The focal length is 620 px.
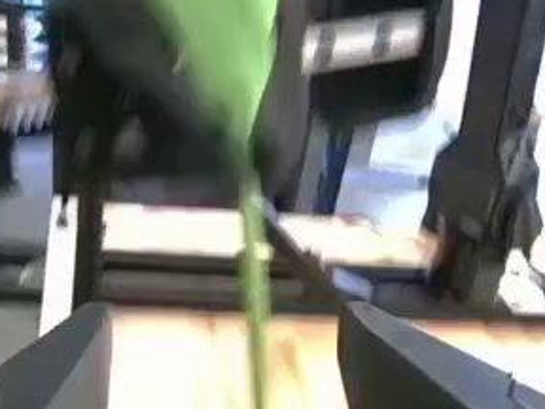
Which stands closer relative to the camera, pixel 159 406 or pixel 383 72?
pixel 383 72

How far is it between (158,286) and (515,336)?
0.332 m

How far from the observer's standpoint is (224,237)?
656mm

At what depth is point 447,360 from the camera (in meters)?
0.085

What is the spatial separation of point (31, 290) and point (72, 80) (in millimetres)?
381

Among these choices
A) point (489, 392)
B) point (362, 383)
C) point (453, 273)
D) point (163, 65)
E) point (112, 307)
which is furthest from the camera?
point (453, 273)

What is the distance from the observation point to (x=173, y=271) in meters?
0.570

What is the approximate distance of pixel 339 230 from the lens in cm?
71.4

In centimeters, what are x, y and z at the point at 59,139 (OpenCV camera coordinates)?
(-6.3, -1.9, 17.6)

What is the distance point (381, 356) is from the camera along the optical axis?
0.092 metres

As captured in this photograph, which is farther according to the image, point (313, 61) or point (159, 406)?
point (159, 406)

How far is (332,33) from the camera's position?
207 millimetres

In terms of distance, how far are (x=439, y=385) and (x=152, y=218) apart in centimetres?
61.3

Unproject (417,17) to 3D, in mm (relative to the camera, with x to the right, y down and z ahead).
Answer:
(46, -60, 211)

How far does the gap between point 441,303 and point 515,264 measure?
0.098 m

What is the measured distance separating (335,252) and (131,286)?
23.0 centimetres

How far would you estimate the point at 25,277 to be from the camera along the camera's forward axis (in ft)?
1.676

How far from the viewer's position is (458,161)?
55.4 centimetres

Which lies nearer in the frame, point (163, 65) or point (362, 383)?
point (362, 383)

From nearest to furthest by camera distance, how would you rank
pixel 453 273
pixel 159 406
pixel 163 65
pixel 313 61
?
1. pixel 163 65
2. pixel 313 61
3. pixel 159 406
4. pixel 453 273

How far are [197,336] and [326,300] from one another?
123 mm

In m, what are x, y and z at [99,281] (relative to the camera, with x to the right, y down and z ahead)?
(-0.151, 0.067, 0.520)

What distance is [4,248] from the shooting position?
0.539m
